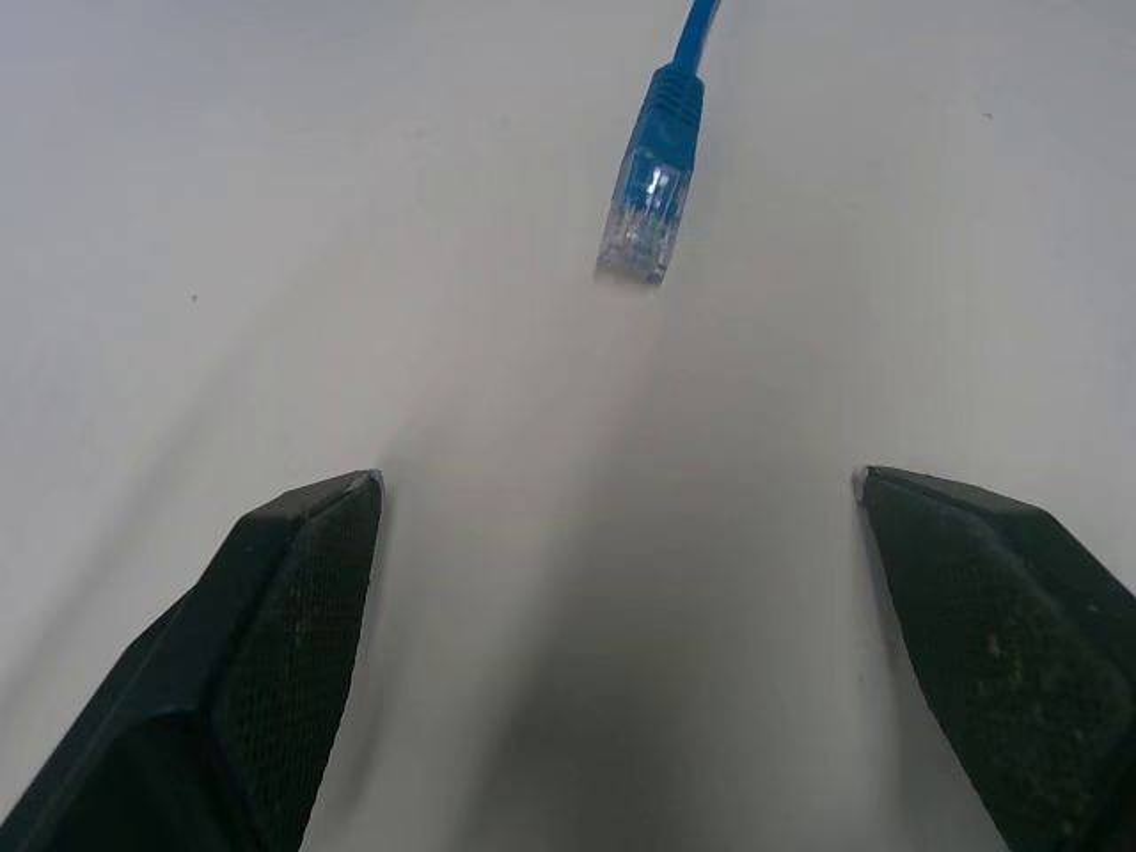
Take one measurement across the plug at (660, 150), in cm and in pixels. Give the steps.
True size ≈ 3.6 cm
Edges: (629, 278), (681, 68)
Size in the image = √((681 - 629)² + (278 - 68)²) = 216 px
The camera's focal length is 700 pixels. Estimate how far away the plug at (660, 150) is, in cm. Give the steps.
Distance from the camera = focal length · true size / size in the image = 700 · 3.6 / 216 = 11.7 cm
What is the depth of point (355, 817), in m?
0.087
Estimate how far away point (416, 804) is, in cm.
8.7
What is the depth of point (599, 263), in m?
0.118
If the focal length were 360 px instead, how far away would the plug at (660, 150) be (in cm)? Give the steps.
Distance from the camera = focal length · true size / size in the image = 360 · 3.6 / 216 = 6.0 cm
